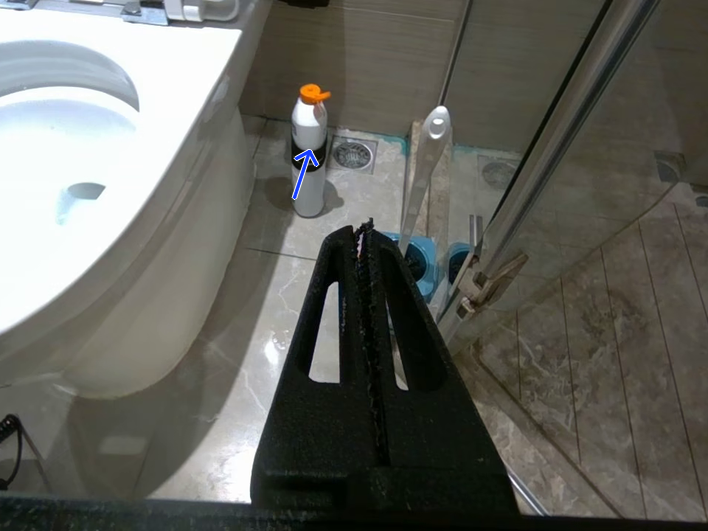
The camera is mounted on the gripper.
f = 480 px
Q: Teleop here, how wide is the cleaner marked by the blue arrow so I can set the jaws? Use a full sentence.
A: The cleaner marked by the blue arrow is approximately 6.3 cm in width.
